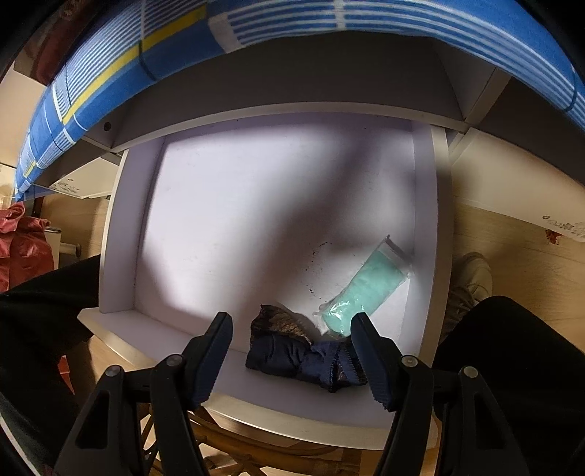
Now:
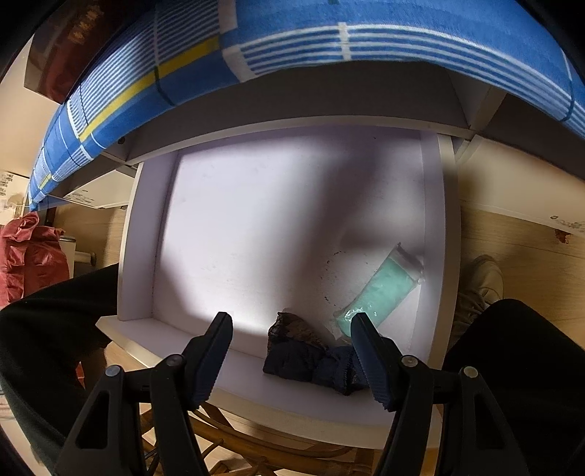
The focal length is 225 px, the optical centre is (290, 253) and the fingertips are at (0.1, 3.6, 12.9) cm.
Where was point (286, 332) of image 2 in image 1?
[269, 326]
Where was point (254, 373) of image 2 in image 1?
[236, 368]
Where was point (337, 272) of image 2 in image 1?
[323, 263]
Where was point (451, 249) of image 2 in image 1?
[443, 246]
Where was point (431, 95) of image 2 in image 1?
[425, 86]
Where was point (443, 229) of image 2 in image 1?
[435, 224]
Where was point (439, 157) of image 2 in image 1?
[432, 150]
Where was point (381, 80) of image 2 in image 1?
[374, 67]
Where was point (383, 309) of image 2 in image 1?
[370, 303]
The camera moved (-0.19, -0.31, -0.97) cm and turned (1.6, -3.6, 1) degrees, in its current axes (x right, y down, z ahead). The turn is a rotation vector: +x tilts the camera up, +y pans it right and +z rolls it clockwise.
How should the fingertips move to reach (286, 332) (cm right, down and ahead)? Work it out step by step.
Match in image 1: (269, 326)
Lens distortion: small
With the camera's turn undone = (269, 326) rotated by (-1.6, 3.6, -1) degrees = (284, 333)
Disparity in x = 284 − 286 = -2 px, too small to triangulate
Depth by eye ≈ 25.3 cm
Right of the camera ≈ -0.5 cm
Down from the camera ≈ 9.3 cm
From the fingertips = (right, down, depth) − fingertips = (-0.5, 9.3, 25.3) − (0.1, 3.6, 12.9) = (-0.6, 5.7, 12.4) cm
Between the fingers? no
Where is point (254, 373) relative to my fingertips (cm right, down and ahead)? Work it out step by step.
Match in image 1: (236, 368)
Lens distortion: too large to triangulate
Depth by eye ≈ 22.8 cm
Right of the camera ≈ -4.1 cm
Down from the camera ≈ 13.6 cm
From the fingertips = (right, down, depth) − fingertips = (-4.1, 13.6, 22.8) − (0.1, 3.6, 12.9) = (-4.2, 10.0, 9.9) cm
Between the fingers? no
